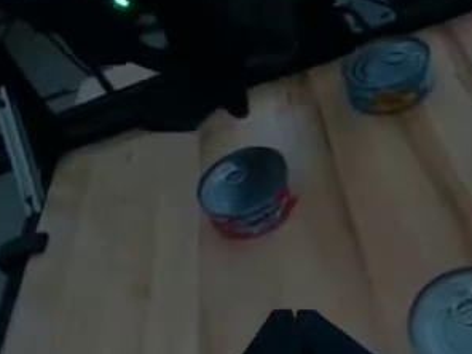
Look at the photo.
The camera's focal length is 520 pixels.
I'd like to know the width of the blue tin seen at [388, 69]. In cm, please. Round it. Leave out the unit.
8

What's the camera's distance to the blue tin seen at [388, 69] (cm)? Round it. Leave out the unit.
50

